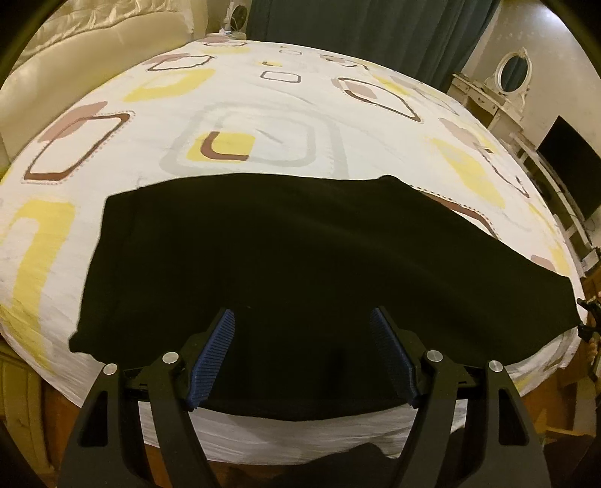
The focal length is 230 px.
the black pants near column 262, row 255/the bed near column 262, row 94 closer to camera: The black pants.
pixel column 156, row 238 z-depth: 0.167m.
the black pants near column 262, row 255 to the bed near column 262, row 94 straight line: 0.399m.
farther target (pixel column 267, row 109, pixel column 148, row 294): Pixel column 267, row 109.
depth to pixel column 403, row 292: 0.181m.
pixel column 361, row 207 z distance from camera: 0.225m.
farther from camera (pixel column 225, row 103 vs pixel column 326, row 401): Pixel column 225, row 103.
